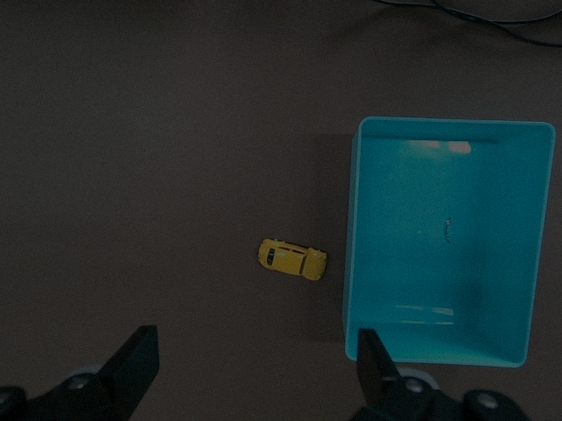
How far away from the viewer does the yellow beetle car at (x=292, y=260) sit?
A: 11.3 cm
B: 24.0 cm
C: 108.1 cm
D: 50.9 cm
D
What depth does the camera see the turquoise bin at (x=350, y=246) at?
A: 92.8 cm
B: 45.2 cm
B
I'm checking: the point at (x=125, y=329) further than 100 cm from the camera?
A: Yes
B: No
B
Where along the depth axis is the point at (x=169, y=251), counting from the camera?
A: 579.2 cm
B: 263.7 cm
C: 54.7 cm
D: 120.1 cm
C
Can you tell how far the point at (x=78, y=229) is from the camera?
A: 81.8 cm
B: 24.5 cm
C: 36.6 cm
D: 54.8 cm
D
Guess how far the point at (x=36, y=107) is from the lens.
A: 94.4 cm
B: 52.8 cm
B
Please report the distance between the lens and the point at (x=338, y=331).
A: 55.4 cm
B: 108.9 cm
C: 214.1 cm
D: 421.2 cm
A
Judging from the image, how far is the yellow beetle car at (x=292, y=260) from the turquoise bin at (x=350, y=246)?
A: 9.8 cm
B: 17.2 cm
A
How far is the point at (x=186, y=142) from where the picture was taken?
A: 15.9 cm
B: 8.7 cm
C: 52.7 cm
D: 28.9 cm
C
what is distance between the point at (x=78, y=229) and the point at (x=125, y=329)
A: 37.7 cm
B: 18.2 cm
B
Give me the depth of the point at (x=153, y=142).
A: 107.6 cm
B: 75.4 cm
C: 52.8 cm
C
